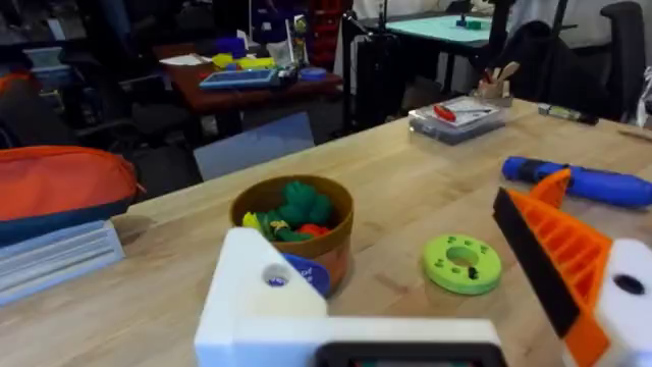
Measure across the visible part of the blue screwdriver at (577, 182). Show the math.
Actual size ≈ 4.2 cm
Endpoints: (575, 195), (580, 167)
Size in the image = √((580 - 575)² + (195 - 167)²) = 28 px
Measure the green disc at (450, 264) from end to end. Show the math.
Actual size ≈ 8.7 cm
Endpoints: (423, 264), (500, 264)
Size in the image = 500 - 423 = 77 px
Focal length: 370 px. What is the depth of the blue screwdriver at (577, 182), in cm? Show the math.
Distance = focal length × actual size / size in the image = 370 × 4.2 / 28 = 55.5 cm
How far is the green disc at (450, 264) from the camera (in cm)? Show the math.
Distance = focal length × actual size / size in the image = 370 × 8.7 / 77 = 41.8 cm
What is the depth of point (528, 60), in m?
1.52
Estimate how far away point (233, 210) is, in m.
0.41
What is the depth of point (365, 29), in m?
2.29
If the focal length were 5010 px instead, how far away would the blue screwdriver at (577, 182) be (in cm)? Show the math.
Distance = focal length × actual size / size in the image = 5010 × 4.2 / 28 = 751.5 cm
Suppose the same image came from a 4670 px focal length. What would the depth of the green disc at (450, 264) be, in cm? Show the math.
Distance = focal length × actual size / size in the image = 4670 × 8.7 / 77 = 527.6 cm
